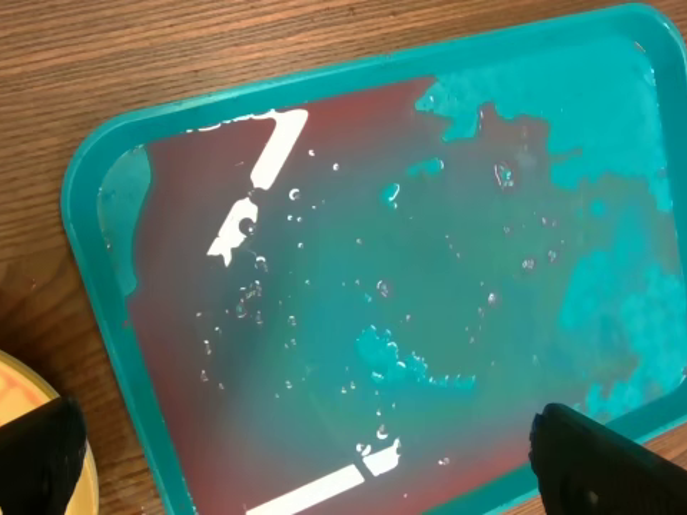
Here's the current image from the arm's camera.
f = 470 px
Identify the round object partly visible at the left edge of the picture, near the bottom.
A yellow dish
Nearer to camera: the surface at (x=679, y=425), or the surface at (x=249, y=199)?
The surface at (x=249, y=199).
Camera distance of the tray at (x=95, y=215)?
About 0.233 metres.
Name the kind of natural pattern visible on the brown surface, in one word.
Woodgrain
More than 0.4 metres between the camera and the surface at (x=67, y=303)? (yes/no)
No.
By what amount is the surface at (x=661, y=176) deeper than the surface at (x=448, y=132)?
About 0.060 metres.
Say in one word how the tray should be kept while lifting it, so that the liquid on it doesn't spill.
Level
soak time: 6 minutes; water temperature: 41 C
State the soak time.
6 minutes
